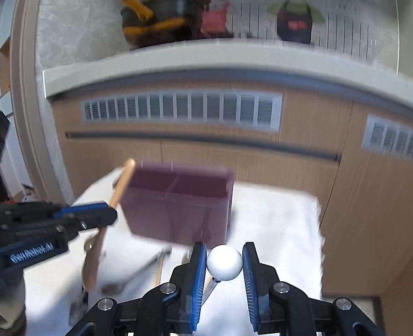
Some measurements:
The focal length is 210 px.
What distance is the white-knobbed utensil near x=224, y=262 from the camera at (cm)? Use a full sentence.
The estimated depth of the white-knobbed utensil near x=224, y=262 from the camera is 9.9 centimeters.
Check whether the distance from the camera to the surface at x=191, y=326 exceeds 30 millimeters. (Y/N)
Y
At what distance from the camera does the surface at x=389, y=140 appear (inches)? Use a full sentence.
The surface at x=389, y=140 has a depth from the camera of 12.9 inches.
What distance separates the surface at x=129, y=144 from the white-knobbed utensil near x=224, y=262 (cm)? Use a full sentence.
Measured point to point, the surface at x=129, y=144 and the white-knobbed utensil near x=224, y=262 are 54.2 centimeters apart.
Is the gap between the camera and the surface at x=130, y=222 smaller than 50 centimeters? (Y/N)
Y
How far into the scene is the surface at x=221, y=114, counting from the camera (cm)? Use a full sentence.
From where the picture was taken, the surface at x=221, y=114 is about 45.1 centimeters away.
